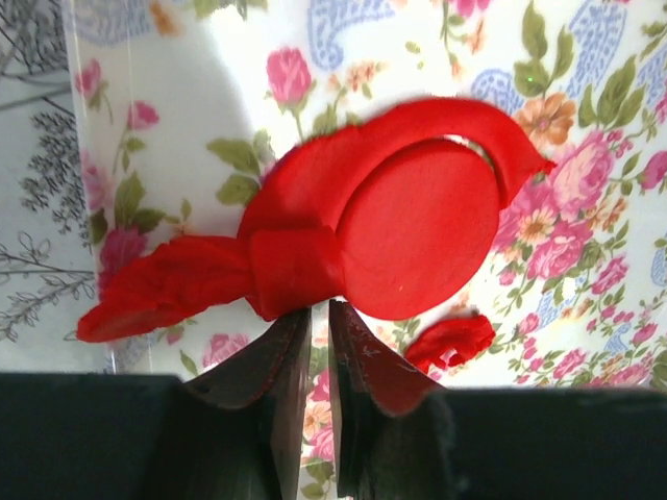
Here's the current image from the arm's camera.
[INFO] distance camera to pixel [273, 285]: 12.7 cm.
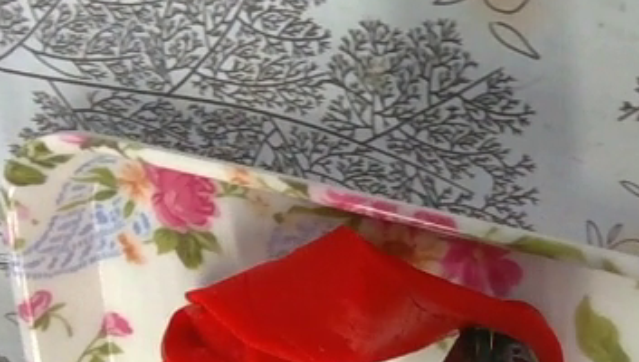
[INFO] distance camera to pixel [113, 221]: 18.5 cm.
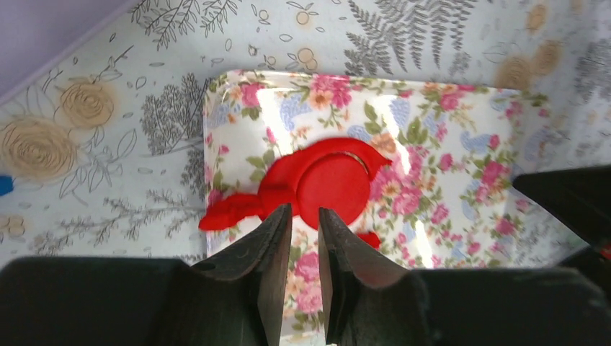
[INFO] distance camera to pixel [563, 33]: 27.8 cm.
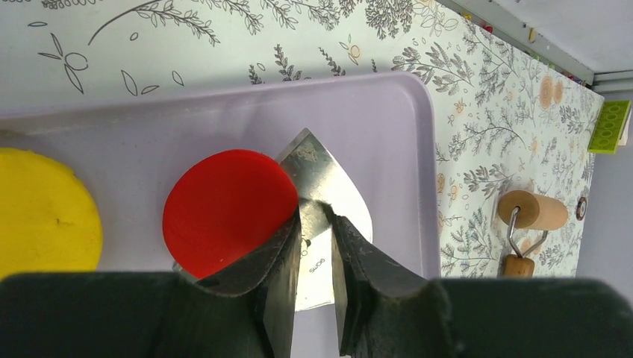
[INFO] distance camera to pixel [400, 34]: 22.3 cm.
